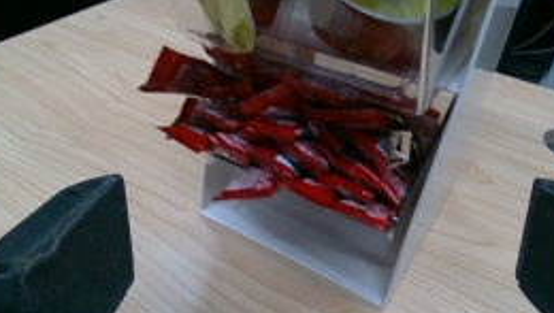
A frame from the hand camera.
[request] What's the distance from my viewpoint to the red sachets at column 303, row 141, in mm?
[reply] 217 mm.
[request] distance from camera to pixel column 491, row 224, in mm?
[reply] 313 mm.
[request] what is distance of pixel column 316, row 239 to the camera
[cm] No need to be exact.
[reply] 30 cm.
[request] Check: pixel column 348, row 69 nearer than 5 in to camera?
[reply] No.
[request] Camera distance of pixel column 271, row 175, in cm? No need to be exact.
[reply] 21 cm.
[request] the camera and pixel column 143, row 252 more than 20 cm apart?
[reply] Yes.
